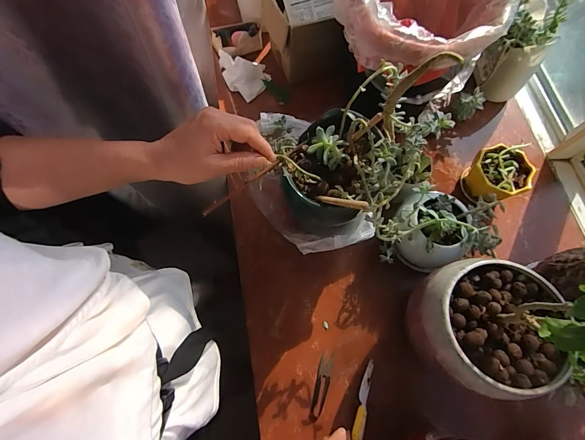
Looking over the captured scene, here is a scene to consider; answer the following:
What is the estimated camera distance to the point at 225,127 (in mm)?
323

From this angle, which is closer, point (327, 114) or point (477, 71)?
point (327, 114)

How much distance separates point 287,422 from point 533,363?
14.41 inches

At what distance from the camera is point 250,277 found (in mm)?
602

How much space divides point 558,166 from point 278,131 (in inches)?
23.88

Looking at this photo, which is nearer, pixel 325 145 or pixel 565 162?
pixel 325 145

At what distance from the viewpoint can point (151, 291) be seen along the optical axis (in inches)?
15.69

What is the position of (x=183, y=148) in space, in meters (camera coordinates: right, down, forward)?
(-0.109, -0.072, 0.323)

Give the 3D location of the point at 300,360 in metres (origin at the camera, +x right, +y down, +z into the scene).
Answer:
(0.014, 0.243, 0.557)

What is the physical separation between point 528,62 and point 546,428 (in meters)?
0.653

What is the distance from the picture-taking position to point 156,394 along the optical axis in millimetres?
306

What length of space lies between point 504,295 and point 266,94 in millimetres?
618

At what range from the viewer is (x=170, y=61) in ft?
1.252

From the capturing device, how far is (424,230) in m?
0.508

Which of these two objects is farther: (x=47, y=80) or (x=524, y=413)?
(x=524, y=413)

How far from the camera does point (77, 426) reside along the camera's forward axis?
21.8 cm

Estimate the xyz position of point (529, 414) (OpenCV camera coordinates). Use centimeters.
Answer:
(38.9, 31.9, 52.6)

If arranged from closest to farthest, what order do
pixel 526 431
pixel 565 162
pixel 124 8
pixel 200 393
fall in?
pixel 124 8 → pixel 200 393 → pixel 526 431 → pixel 565 162

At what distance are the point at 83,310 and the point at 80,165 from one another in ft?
0.475

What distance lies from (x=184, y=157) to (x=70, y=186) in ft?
0.385

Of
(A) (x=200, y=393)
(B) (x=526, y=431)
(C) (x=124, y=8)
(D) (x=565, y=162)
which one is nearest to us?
(C) (x=124, y=8)

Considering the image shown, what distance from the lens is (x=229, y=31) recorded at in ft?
2.469

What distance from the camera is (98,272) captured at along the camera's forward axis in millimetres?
264
